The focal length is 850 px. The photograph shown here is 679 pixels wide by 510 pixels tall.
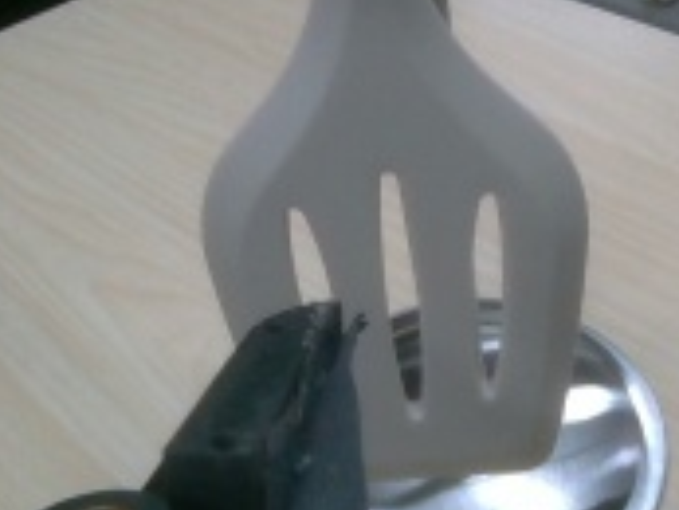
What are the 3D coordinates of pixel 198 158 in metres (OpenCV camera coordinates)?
(-0.074, -0.052, 0.486)

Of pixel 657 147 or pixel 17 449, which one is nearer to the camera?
pixel 17 449

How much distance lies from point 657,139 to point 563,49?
0.10 metres

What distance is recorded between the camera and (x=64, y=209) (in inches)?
18.51

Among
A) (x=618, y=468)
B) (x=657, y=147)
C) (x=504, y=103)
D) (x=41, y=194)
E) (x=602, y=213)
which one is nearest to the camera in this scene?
(x=504, y=103)

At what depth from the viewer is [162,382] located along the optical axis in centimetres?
36.9

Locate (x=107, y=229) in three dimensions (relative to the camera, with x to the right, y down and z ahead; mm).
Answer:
(-113, -12, 452)

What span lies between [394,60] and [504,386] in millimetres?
73

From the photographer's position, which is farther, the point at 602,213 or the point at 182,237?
the point at 182,237

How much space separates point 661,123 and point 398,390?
322mm

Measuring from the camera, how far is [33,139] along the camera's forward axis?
20.59 inches

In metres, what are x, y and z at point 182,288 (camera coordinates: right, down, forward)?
(-0.070, 0.016, 0.410)

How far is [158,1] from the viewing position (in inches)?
24.79

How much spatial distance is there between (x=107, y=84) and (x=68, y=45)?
0.212ft

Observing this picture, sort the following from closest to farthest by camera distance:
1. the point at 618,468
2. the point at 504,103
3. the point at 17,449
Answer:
the point at 504,103 → the point at 618,468 → the point at 17,449

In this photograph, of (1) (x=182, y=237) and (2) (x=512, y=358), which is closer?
(2) (x=512, y=358)

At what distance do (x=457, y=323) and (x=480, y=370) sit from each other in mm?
13

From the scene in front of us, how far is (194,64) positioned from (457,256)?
1.392 feet

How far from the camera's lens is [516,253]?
16.6 cm

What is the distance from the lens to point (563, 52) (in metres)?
0.51

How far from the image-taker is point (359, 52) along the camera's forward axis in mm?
156

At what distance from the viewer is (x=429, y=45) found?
15.5 centimetres

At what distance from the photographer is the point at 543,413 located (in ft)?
0.60
